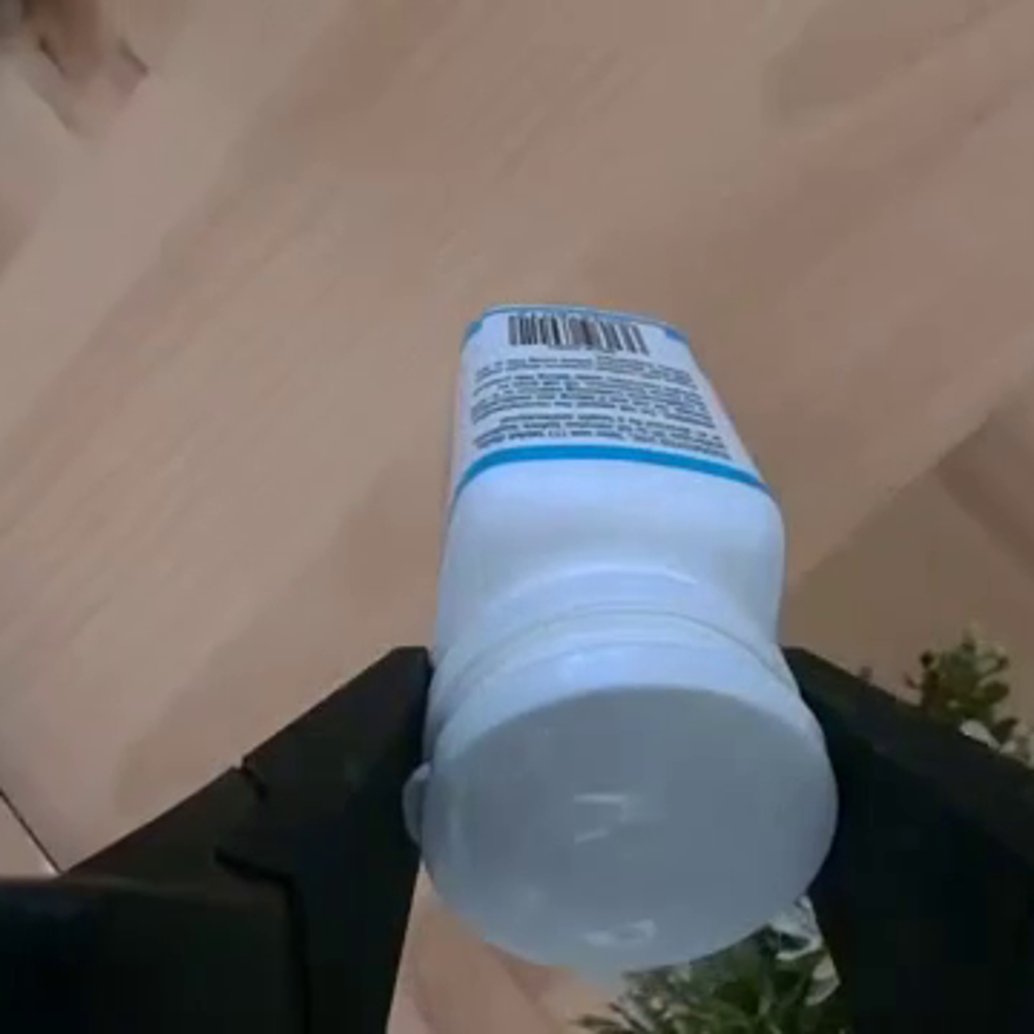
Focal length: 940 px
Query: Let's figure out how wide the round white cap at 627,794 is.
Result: 3.7 centimetres
